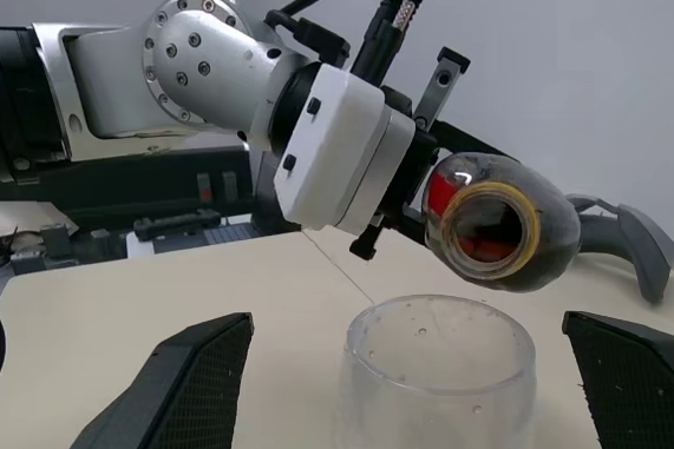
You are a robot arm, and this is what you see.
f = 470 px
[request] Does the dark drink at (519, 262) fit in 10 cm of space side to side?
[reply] yes
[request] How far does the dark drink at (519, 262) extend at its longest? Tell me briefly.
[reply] Maybe 5.8 cm.
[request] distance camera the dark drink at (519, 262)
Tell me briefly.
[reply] I'd estimate 14.3 cm.
